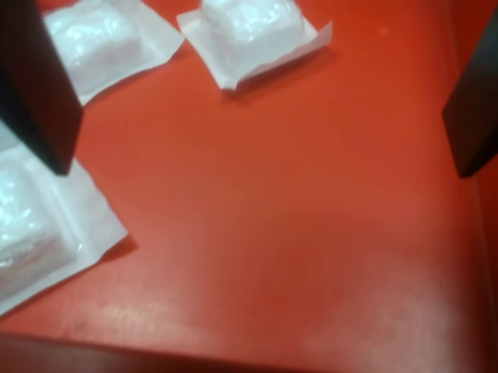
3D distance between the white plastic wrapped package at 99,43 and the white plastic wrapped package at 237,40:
8 centimetres
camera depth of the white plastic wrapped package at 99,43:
27 centimetres
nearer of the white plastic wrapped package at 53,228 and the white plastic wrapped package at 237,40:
the white plastic wrapped package at 53,228
